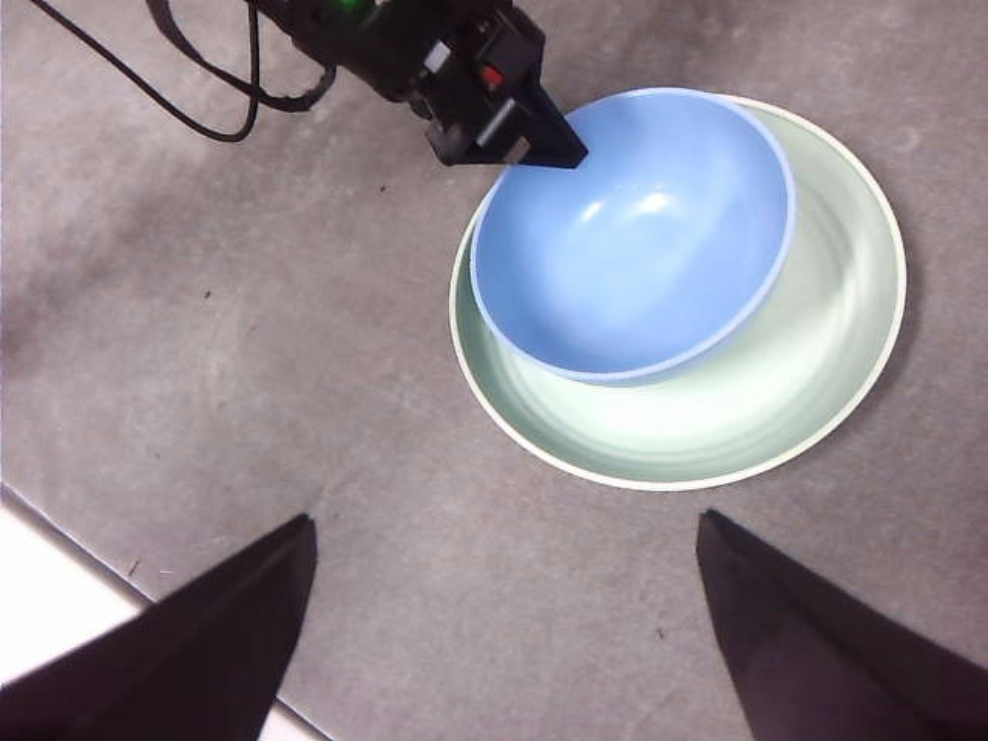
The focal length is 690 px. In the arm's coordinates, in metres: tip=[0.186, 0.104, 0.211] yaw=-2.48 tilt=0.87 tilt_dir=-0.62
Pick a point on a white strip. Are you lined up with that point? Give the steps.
White strip: pixel (47, 618)
Spot straight below the gripper: (648, 635)
Offset right in the picture ≈ -0.308 m
Offset up in the picture ≈ 0.012 m
Picture right, in the arm's axes = (cos(yaw), sin(yaw)) = (cos(-2.48), sin(-2.48)) = (-0.789, -0.614)
Picture up, in the arm's axes = (-sin(yaw), cos(yaw)) = (0.614, -0.789)
Move = offset right × picture right + offset up × picture up = -0.308 × (-0.789, -0.614) + 0.012 × (0.614, -0.789) = (0.250, 0.180) m
New position = tip + move = (0.186, 0.104) + (0.250, 0.180) = (0.436, 0.284) m
Distance to move = √(0.250² + 0.180²) = 0.308 m
Lined up (within 0.02 m)? 0.308 ≥ 0.02, so no
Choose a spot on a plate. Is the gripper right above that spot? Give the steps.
Plate: pixel (803, 355)
Spot straight below the gripper: (648, 635)
Offset right in the picture ≈ 0.078 m
Offset up in the picture ≈ 0.114 m
Picture right, in the arm's axes = (cos(yaw), sin(yaw)) = (cos(-2.48), sin(-2.48)) = (-0.789, -0.614)
Picture up, in the arm's axes = (-sin(yaw), cos(yaw)) = (0.614, -0.789)
Move = offset right × picture right + offset up × picture up = 0.078 × (-0.789, -0.614) + 0.114 × (0.614, -0.789) = (0.008, -0.138) m
New position = tip + move = (0.186, 0.104) + (0.008, -0.138) = (0.194, -0.034) m
Distance to move = √(0.008² + (-0.138)²) = 0.138 m
Lined up (within 0.02 m)? 0.138 ≥ 0.02, so no
